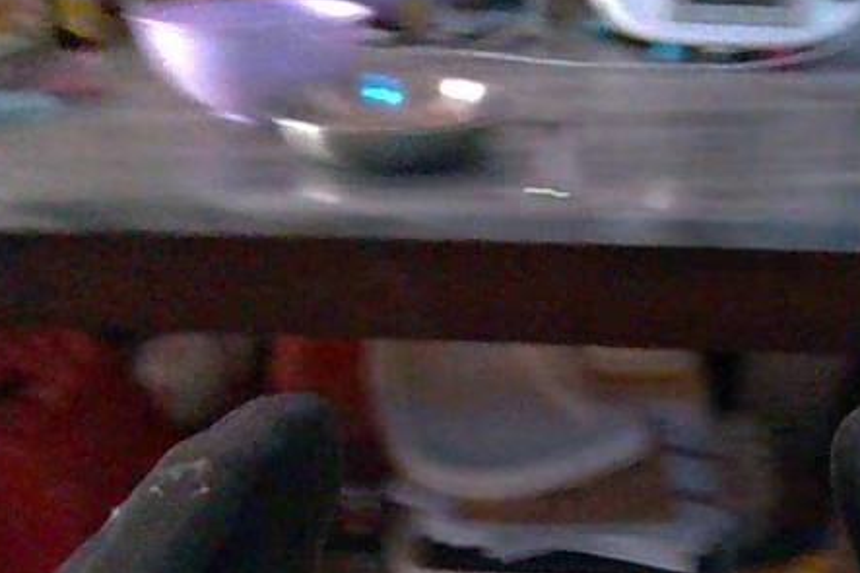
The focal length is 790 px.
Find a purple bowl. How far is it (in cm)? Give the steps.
Location: (235, 53)
Endpoints: (146, 57), (356, 57)
Size in pixels = 356 - 146 = 210 px
Actual size ≈ 12.2 cm
Depth = focal length × actual size / size in pixels = 790 × 12.2 / 210 = 45.9 cm
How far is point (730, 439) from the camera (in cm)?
93.5
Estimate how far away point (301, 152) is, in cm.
43.6
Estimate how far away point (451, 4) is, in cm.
84.7
